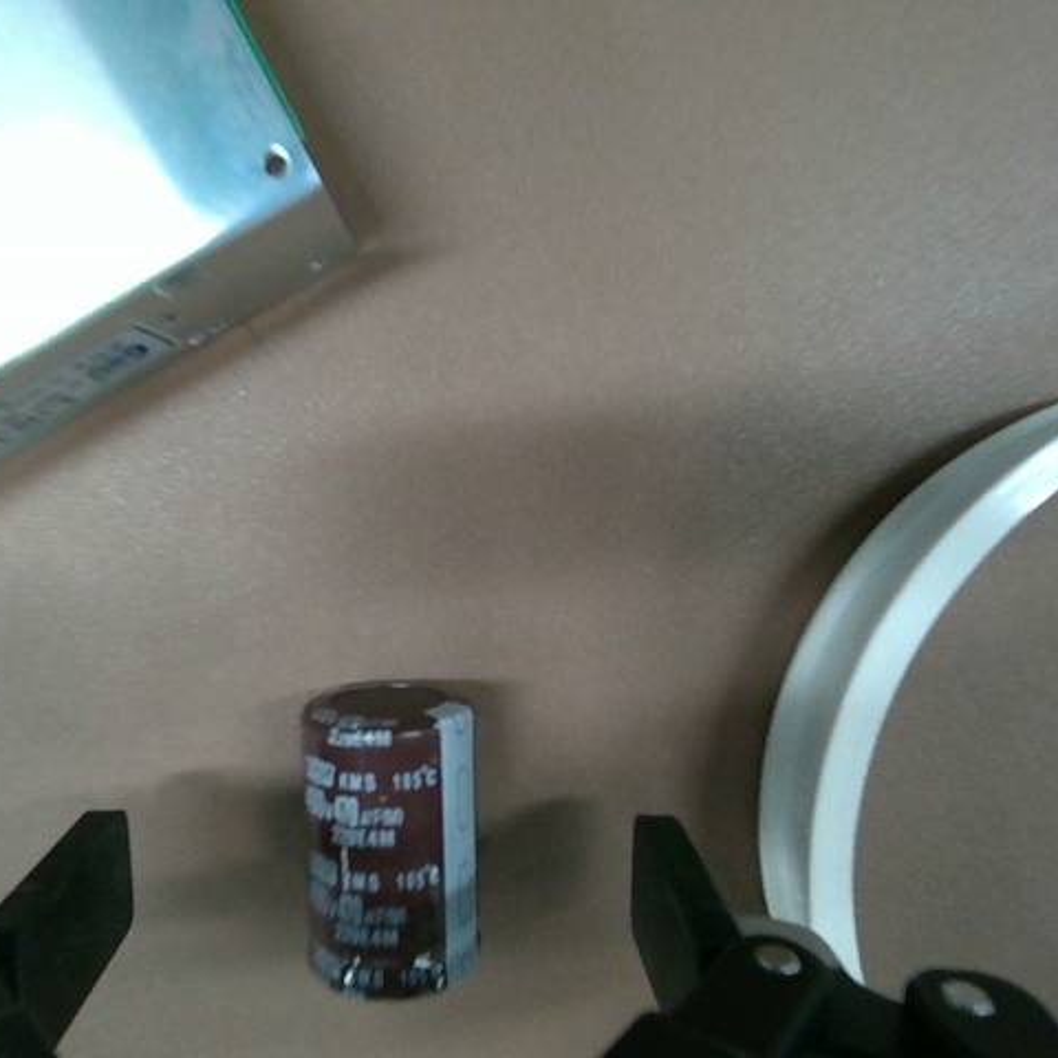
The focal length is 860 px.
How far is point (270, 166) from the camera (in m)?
0.119
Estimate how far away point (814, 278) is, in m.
0.153
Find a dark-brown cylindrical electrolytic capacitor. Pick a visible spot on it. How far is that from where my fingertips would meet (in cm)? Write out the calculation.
Where the fingertips would meet: pixel (381, 861), depth ≈ 16.4 cm
Dark-brown cylindrical electrolytic capacitor: pixel (386, 836), depth ≈ 13.7 cm
Ahead = object depth − fingertip depth = 13.7 − 16.4 = -2.7 cm
Right of the fingertips ≈ 0.3 cm
Down from the fingertips ≈ -1.4 cm
Total distance = √(ahead² + right² + down²) = √((-2.7)² + 0.3² + (-1.4)²) = 3.1 cm
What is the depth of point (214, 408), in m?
0.159
